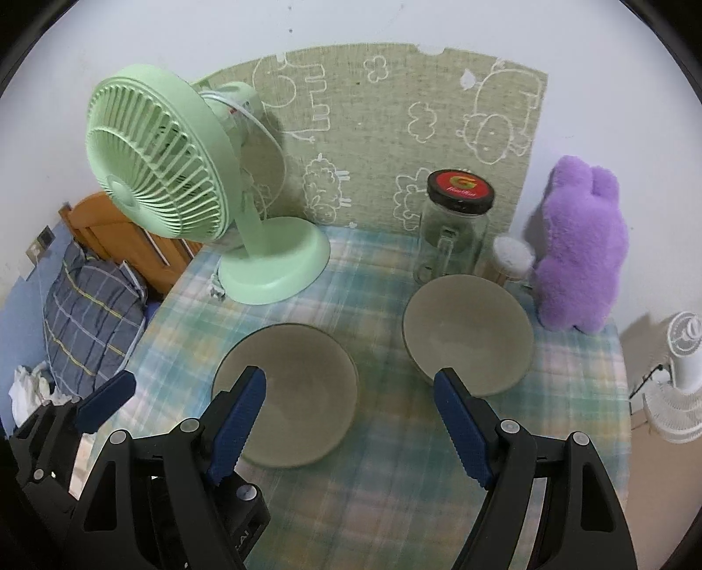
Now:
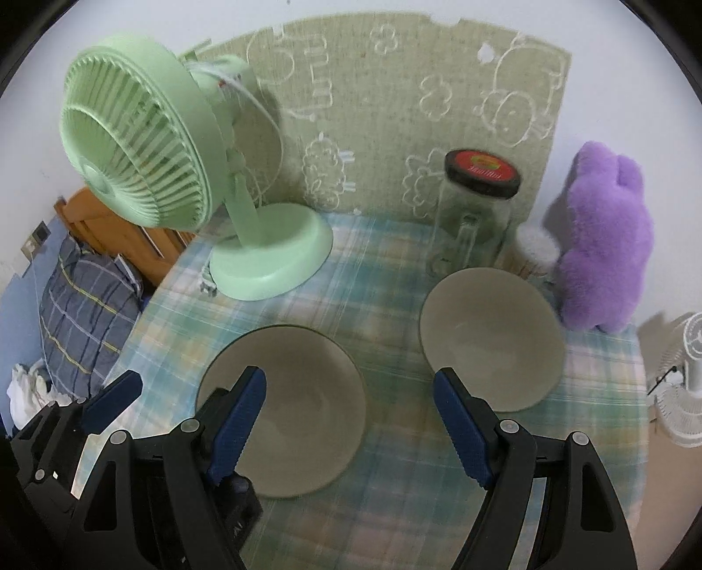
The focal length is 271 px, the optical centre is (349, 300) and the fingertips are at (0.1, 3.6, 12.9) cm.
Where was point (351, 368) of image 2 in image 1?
[346, 362]
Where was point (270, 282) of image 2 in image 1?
[275, 288]
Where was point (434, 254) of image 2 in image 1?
[420, 263]
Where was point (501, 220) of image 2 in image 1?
[477, 233]
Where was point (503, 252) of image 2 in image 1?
[480, 261]
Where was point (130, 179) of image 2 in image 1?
[156, 196]
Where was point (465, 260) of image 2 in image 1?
[444, 268]
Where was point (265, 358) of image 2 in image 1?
[270, 353]
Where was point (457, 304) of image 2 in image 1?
[437, 306]
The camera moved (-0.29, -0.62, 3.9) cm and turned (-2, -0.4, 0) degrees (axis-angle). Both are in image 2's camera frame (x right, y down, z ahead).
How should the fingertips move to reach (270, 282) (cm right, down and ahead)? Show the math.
In image 1: (275, 288)
Lens distortion: small
Corrected for the turn = (275, 288) rotated by (2, 0.4, 0) degrees = (277, 279)
Shift in x = 277 - 270 = 7 px, too small to triangulate
Depth ≈ 30.2 cm
Right of the camera ≈ -9.0 cm
Down from the camera ≈ -2.1 cm
Offset = (right, down, depth) - fingertips = (-9.0, -2.1, 30.2) - (0.1, 3.6, 12.9) = (-9.1, -5.7, 17.3) cm
Between the fingers? no
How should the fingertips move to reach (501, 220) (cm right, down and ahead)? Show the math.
In image 1: (477, 233)
Lens distortion: too large to triangulate
Depth ≈ 20.2 cm
Right of the camera ≈ 13.3 cm
Down from the camera ≈ -7.0 cm
Offset = (right, down, depth) - fingertips = (13.3, -7.0, 20.2) - (0.1, 3.6, 12.9) = (13.2, -10.6, 7.3) cm
Between the fingers? no
